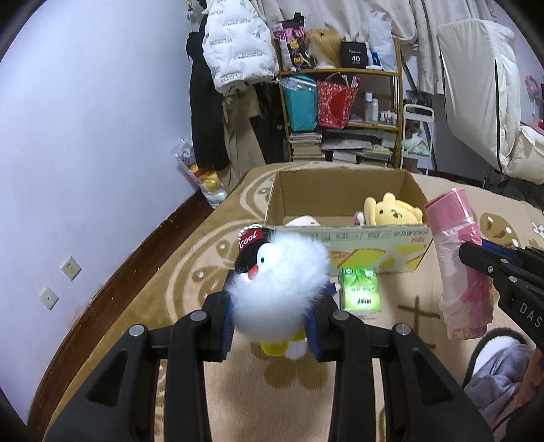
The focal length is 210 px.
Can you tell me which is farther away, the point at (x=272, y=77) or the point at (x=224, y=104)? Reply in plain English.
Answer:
That would be the point at (x=224, y=104).
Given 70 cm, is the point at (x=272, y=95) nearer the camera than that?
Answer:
No
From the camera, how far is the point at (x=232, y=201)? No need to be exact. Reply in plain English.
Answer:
Around 55 cm.
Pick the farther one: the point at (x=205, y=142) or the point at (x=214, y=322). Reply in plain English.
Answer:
It's the point at (x=205, y=142).
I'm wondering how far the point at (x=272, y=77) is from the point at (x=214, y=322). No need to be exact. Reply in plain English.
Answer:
The distance is about 105 cm.
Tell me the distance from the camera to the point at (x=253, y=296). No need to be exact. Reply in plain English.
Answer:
8 cm.
